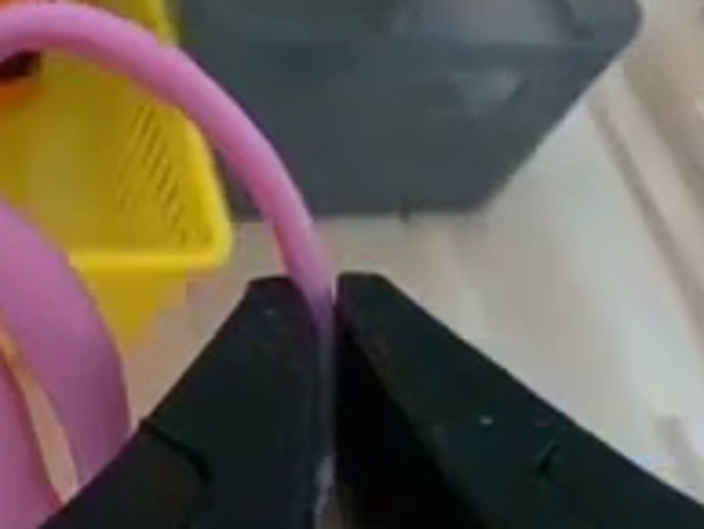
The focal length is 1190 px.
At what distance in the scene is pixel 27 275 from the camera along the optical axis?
110 millimetres

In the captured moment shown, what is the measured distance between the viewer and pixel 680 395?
0.377 meters

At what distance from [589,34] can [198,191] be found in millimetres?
156

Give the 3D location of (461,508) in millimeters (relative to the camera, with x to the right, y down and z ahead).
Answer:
(6, 13, 69)

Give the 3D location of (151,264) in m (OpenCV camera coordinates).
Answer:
(-0.046, 0.000, 0.268)

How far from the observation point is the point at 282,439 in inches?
2.92

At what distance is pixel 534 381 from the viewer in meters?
0.362

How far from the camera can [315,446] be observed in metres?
0.076

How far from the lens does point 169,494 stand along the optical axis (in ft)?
0.218

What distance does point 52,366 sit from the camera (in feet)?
0.358

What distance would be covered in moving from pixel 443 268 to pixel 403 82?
0.238 feet

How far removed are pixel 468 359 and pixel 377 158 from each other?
10.63 inches

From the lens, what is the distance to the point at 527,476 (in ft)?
0.234

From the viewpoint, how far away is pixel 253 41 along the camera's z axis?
0.299 m

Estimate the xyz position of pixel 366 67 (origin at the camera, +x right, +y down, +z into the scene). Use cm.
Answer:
(0.3, -5.3, 31.7)
